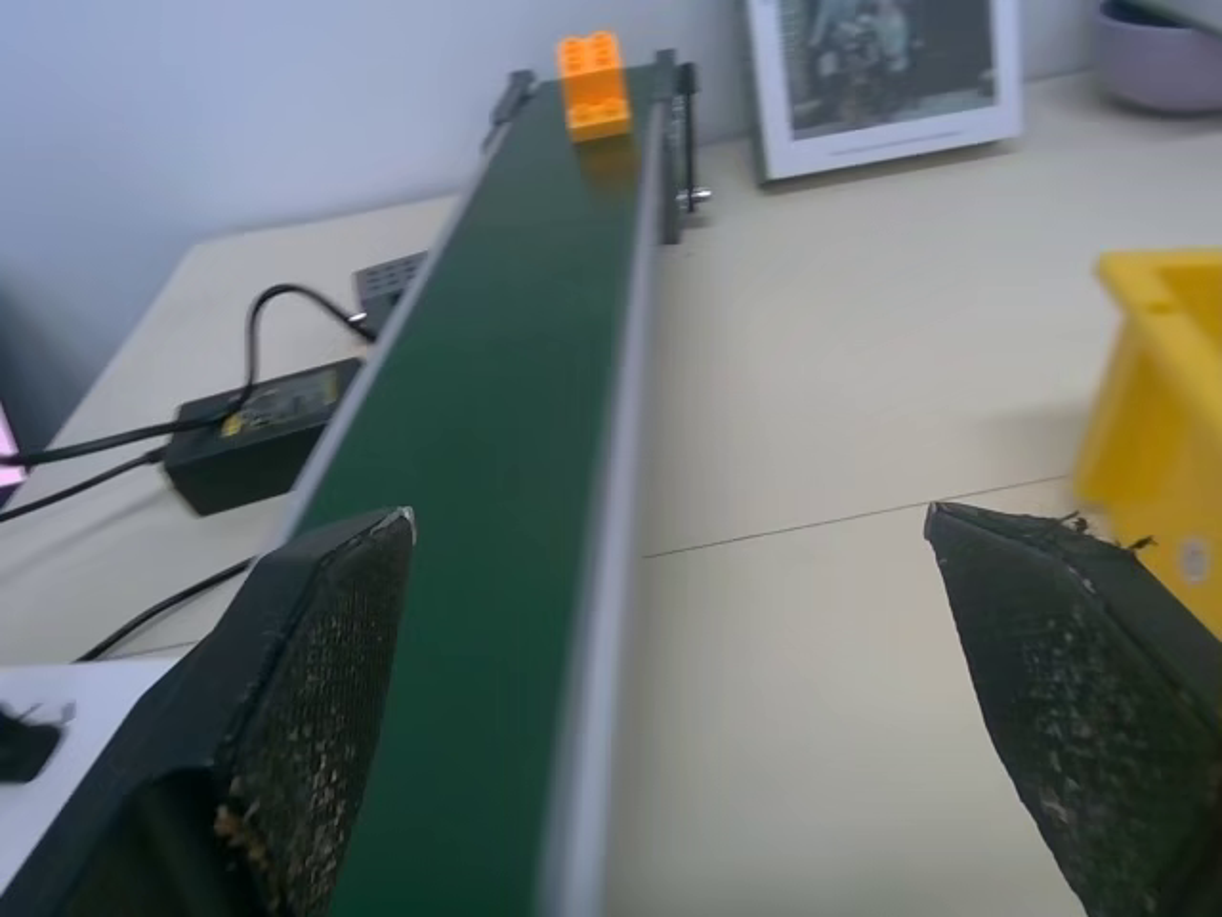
Which way in the image, up or down, should the robot move the block at 592,67 to put it at the black power brick at 243,459? Answer: down
in this photo, which way does the black power brick at 243,459 have to slide to end up at the block at 592,67: right or left? Answer: right
Is the block at 592,67 more than 60mm wide? Answer: no
